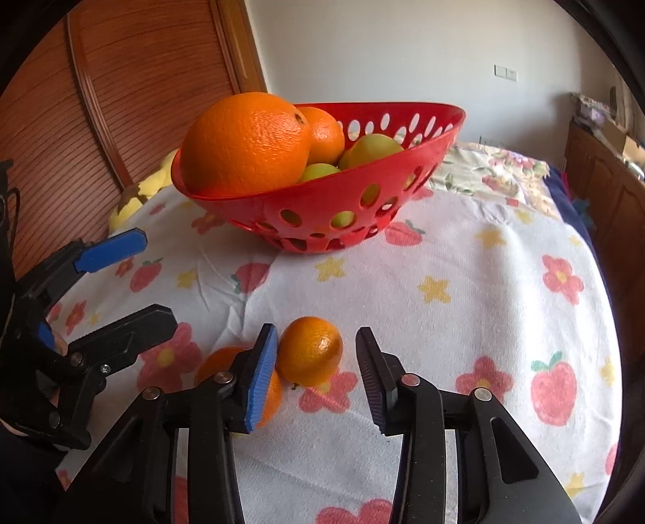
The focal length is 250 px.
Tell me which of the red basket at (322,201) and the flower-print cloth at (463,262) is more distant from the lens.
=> The flower-print cloth.
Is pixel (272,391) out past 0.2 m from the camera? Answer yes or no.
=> No.
